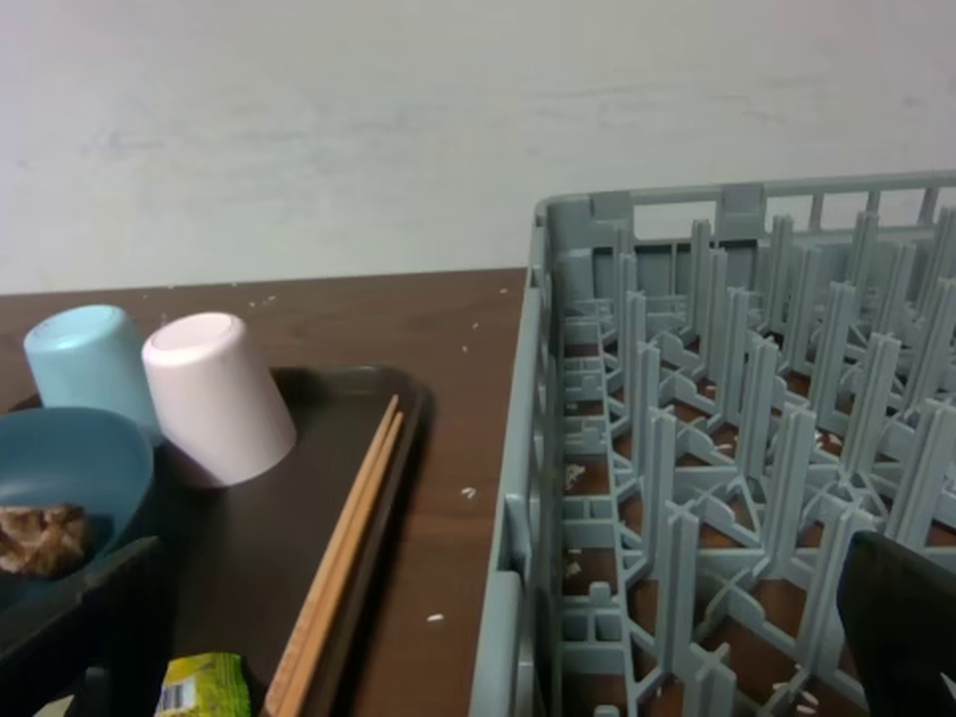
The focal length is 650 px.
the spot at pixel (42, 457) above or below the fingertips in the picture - above
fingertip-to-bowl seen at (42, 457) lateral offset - left 0.272 meters
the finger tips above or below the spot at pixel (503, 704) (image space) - above
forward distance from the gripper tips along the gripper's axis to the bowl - 0.238 meters
